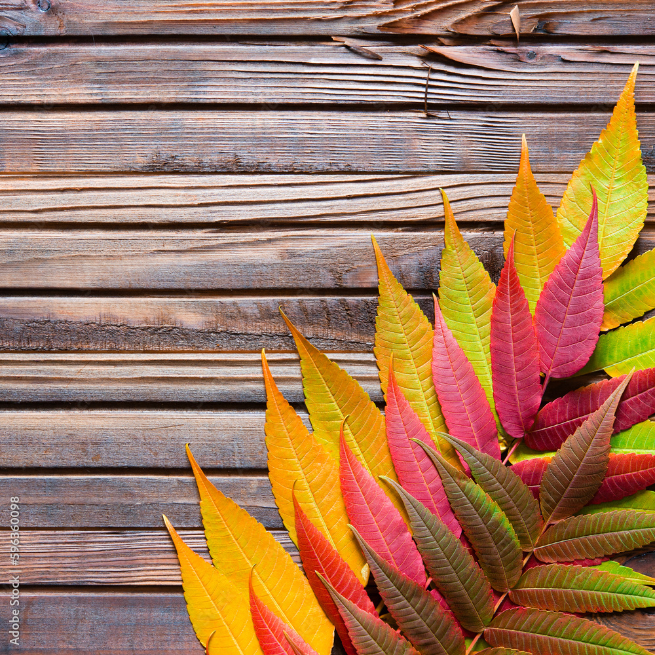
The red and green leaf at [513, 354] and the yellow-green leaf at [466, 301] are 0.030 m apart.
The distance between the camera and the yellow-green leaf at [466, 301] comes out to 0.247 m.
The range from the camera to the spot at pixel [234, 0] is 0.275 m.
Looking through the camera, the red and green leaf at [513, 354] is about 0.232 m away.
